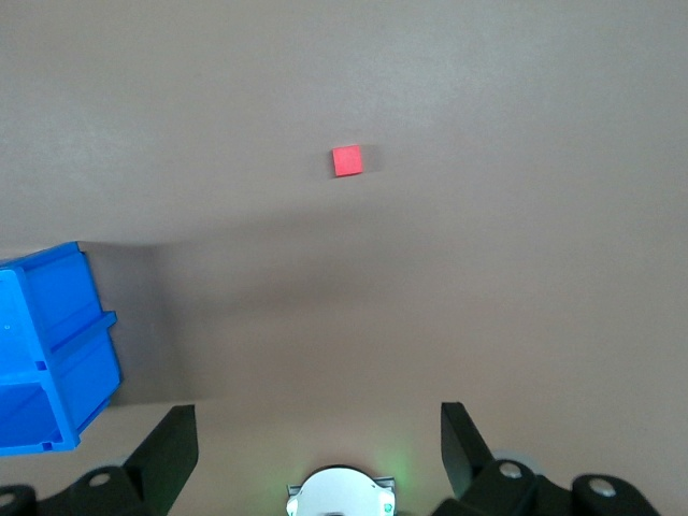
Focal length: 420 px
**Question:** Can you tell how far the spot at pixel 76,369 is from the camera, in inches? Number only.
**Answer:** 22.0

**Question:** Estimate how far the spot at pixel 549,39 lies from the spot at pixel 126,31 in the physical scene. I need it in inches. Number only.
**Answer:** 21.3

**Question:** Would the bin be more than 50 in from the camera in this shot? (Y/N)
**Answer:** N

